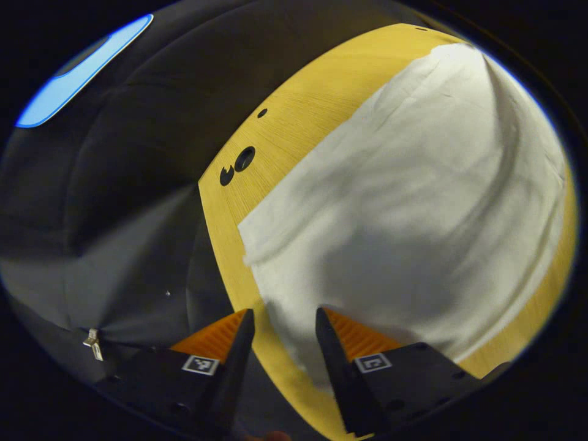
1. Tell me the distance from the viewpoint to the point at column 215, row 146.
Roughly 15.6in
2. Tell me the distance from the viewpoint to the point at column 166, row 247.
Roughly 16.2in
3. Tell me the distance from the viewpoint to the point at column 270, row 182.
Roughly 9.8in
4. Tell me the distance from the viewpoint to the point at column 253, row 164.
Roughly 11.6in
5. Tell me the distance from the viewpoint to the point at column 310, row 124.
Roughly 9.5in
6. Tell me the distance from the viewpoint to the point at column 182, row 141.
Roughly 12.5in
